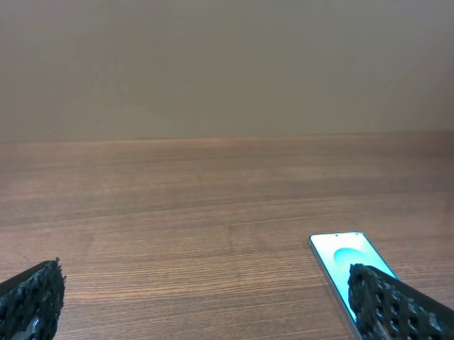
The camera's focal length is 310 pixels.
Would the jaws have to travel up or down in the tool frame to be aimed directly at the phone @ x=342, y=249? Down.
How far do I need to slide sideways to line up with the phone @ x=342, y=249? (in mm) Right: 147 millimetres.
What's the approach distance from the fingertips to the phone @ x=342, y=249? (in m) Approximately 0.200 metres.
